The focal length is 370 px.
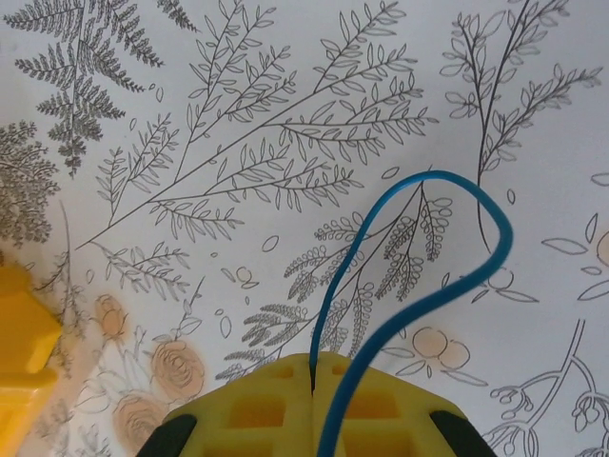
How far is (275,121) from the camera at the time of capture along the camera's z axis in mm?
121

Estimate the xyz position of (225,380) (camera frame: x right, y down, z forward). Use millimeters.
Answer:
(-33, 61, 148)

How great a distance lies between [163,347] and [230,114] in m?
0.100

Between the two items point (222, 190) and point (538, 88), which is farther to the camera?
point (222, 190)

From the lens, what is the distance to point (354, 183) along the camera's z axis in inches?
4.57

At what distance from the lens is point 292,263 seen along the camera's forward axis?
0.128m

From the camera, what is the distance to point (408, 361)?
12.0 cm

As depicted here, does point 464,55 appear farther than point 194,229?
No

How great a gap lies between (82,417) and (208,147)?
15.4cm

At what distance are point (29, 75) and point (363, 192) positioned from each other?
0.495 feet

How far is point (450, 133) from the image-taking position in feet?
0.342

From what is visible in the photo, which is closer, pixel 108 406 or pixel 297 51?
pixel 297 51

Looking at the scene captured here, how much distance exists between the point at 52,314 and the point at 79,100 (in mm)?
102

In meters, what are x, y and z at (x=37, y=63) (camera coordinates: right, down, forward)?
(-0.112, -0.068, 0.153)

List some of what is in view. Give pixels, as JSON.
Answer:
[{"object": "blue cable", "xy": [433, 175]}]

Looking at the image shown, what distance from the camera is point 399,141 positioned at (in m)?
0.109

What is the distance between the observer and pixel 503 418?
0.370ft

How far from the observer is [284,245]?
128mm
